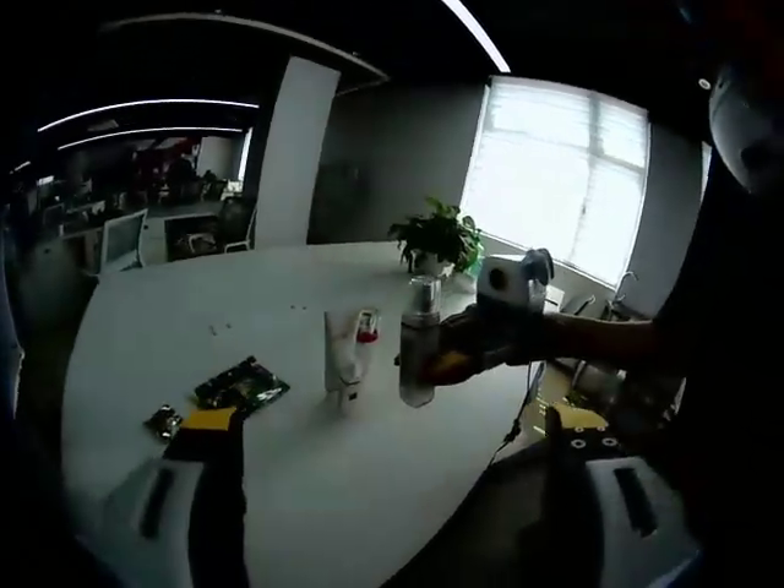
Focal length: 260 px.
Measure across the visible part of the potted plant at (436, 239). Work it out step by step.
True size ~ 31.8 cm
Edges: (418, 215), (461, 271)
Size in the image = sqrt((461 - 418)**2 + (271 - 215)**2) = 71 px
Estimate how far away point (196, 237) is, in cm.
171.7
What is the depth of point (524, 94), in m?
1.79
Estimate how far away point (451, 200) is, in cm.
256.2
